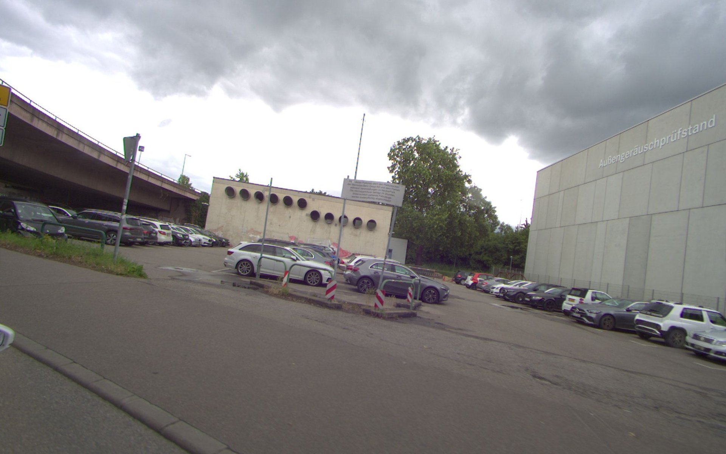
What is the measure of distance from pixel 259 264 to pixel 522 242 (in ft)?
224

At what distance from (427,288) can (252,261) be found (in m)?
7.29

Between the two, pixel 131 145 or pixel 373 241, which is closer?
pixel 131 145

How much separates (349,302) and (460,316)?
4.17 m

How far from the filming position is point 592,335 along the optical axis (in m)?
13.3

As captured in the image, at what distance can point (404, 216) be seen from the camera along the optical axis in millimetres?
49436

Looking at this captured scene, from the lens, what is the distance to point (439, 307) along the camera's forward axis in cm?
1443

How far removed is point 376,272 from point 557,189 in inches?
1567

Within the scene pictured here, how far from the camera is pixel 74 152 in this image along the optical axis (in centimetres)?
3474

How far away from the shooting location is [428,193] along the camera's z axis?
167 ft

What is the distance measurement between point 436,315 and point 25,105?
31.6 metres

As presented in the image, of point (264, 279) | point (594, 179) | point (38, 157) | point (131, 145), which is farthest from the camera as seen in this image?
point (594, 179)

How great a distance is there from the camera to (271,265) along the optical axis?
15.2m

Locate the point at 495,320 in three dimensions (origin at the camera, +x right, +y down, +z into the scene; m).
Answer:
(4.71, 2.87, 13.39)

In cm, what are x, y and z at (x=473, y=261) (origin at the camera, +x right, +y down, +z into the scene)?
(2104, 445, 7203)

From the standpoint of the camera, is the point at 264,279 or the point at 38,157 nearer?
the point at 264,279

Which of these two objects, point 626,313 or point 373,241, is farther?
point 373,241

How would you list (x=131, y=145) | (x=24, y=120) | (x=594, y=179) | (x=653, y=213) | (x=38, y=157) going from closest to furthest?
(x=131, y=145), (x=24, y=120), (x=653, y=213), (x=38, y=157), (x=594, y=179)

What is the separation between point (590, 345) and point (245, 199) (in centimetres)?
3461

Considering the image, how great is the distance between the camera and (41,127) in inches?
1103

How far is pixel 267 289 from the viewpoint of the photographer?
11.6 metres

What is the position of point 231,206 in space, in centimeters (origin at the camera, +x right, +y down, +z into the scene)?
(-1389, -306, 3902)

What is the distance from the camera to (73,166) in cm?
3823
